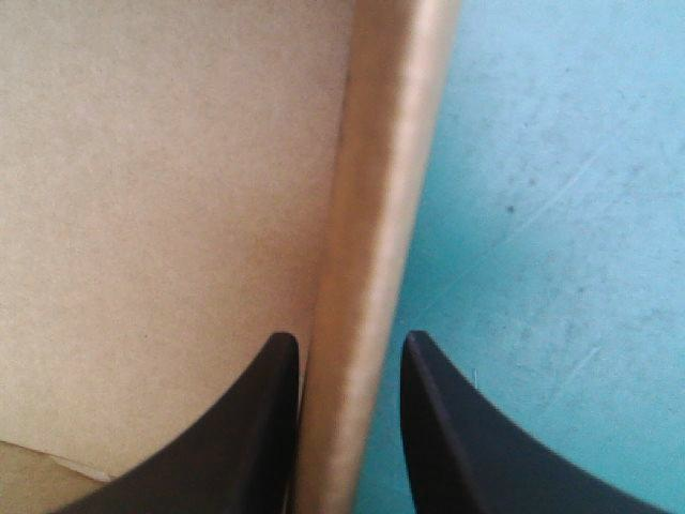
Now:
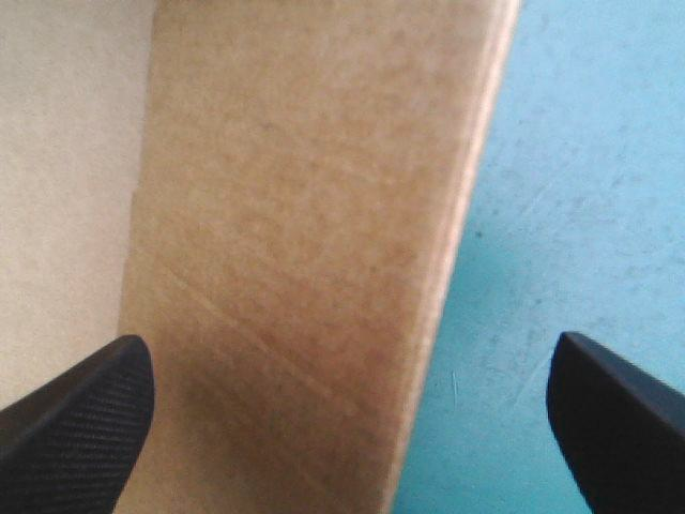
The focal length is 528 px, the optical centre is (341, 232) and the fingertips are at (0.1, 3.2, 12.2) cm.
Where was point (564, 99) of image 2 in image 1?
[624, 40]
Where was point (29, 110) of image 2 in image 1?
out of view
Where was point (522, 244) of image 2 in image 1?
[564, 221]
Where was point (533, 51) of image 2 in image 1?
out of view
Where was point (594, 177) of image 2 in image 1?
[657, 139]
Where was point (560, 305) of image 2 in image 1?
[607, 295]
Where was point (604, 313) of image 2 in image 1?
[660, 304]
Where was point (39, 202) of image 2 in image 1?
out of view
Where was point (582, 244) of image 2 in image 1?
[639, 222]
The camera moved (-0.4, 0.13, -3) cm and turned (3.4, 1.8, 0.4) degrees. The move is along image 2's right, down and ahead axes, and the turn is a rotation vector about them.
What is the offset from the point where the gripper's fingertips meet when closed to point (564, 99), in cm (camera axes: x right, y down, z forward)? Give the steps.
In image 1: (624, 40)
Lens distortion: small
With the camera's turn undone = (624, 40) rotated by (-3.4, -1.8, -0.4) degrees = (597, 76)
Parallax in x = 597 − 564 = 33 px
Pixels from centre = 597 − 341 = 256 px
Depth = (focal length × move right − pixels from centre × move ahead) ÷ parallax = (528 × (-0.4) − 256 × (-3)) ÷ 33 = (-211.2 − (-768)) ÷ 33 = 556.8 ÷ 33 = 16.9 cm
Right of the camera = (x − centre x) × depth ÷ focal length = (564 − 341) × 16.9 ÷ 528 = 7.1 cm
Down from the camera = (y − centre y) × depth ÷ focal length = (99 − 232) × 16.9 ÷ 528 = -4.3 cm
Offset = (right, down, depth) − fingertips = (7.1, -4.3, 16.9) − (0.1, 3.2, 12.2) = (7.0, -7.5, 4.7) cm
Between the fingers? no
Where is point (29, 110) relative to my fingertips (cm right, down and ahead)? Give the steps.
In image 1: out of view, so can't triangulate
Depth ≈ 19.0 cm
Right of the camera ≈ -11.1 cm
Down from the camera ≈ -4.3 cm
Offset = (right, down, depth) − fingertips = (-11.1, -4.3, 19.0) − (0.1, 3.2, 12.2) = (-11.2, -7.5, 6.8) cm
Between the fingers? no
